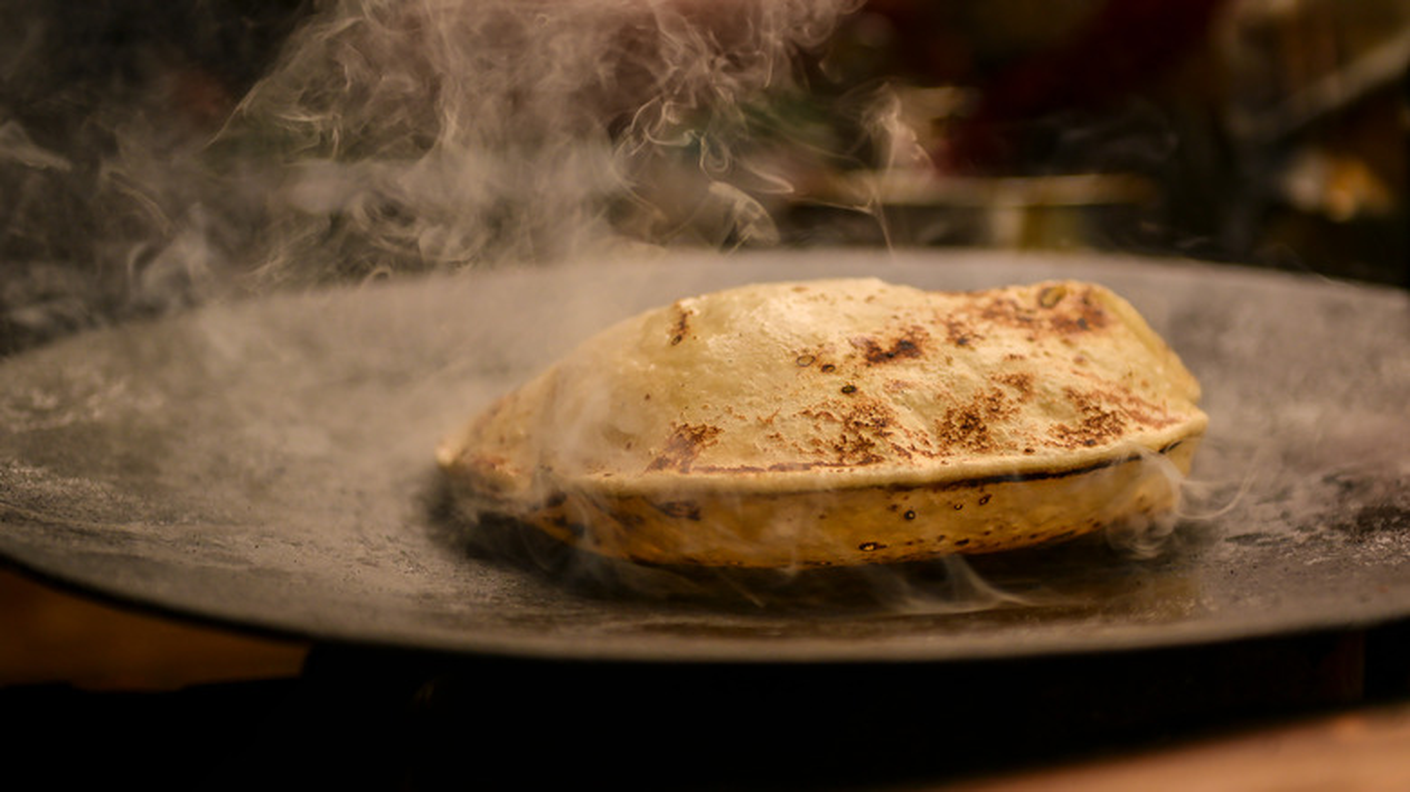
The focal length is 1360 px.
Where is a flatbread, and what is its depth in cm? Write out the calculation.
Position in the image: (837, 425)
Opposite edges: (436, 452), (1195, 404)
Size in the image = sqrt((1195 - 436)**2 + (452 - 404)**2) = 761 px
Actual size ~ 15.5 cm
Depth = focal length * actual size / size in the image = 1360 * 15.5 / 761 = 27.7 cm
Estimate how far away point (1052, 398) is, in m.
0.281
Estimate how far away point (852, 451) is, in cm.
26.5
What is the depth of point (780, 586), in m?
0.267
